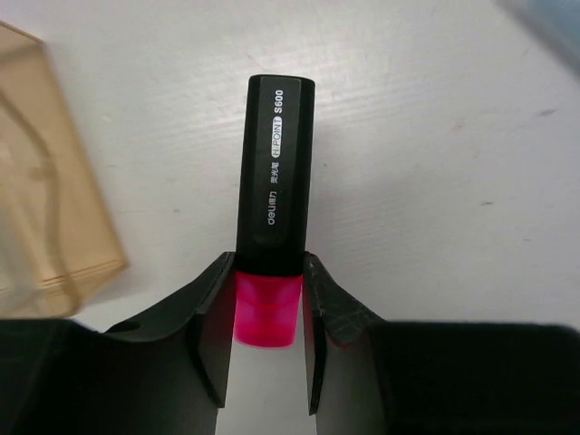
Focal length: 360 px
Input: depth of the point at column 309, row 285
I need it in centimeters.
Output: Close to 10cm.
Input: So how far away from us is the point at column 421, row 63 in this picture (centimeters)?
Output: Roughly 20cm from the viewpoint.
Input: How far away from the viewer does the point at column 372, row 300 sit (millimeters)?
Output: Close to 231mm.
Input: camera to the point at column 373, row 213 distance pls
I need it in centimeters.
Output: Roughly 22cm from the viewpoint.
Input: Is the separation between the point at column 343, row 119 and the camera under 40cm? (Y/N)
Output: Y
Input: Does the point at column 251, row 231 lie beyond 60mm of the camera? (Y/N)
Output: Y
